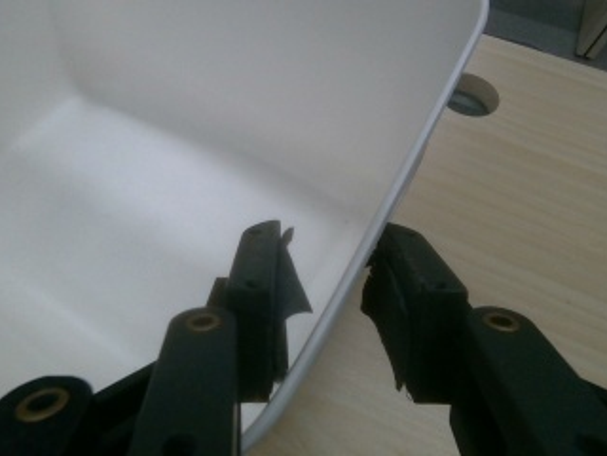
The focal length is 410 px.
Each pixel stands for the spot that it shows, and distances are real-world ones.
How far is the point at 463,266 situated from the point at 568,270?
2.55 inches

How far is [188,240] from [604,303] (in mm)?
246

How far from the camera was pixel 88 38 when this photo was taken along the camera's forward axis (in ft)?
0.847

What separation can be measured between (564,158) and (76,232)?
1.083 ft

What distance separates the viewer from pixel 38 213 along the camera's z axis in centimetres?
24.2

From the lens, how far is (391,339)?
0.084 metres

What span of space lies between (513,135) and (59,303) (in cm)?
31.8

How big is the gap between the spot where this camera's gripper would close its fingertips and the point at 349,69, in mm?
129

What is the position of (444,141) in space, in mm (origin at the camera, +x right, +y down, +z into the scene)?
(102, -62, 300)

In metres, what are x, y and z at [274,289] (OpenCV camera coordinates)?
(-0.006, 0.011, 0.077)

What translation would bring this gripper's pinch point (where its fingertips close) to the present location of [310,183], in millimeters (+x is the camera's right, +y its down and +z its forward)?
(-2, -34, 141)

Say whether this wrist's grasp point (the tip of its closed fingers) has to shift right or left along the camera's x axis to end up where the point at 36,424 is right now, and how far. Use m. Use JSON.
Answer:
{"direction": "left", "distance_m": 0.039}

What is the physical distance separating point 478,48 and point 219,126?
0.242 metres

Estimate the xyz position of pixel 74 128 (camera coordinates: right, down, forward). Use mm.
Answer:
(-156, -68, 276)

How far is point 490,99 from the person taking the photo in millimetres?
336

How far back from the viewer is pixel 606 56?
135.7 cm

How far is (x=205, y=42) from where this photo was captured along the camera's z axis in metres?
0.230

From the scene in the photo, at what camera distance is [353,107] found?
0.715 ft

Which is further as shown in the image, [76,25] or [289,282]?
[76,25]

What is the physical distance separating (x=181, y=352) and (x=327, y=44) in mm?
182

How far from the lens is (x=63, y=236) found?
0.235 meters

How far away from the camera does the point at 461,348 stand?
7.1 cm

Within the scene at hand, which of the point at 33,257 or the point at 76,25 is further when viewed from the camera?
the point at 76,25

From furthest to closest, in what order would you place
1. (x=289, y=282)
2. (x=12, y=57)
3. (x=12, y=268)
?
(x=12, y=57) → (x=12, y=268) → (x=289, y=282)

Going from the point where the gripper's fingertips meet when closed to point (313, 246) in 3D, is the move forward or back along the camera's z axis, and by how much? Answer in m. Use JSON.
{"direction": "forward", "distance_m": 0.131}

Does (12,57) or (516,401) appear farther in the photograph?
(12,57)

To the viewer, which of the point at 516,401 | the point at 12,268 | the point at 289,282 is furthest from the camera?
the point at 12,268
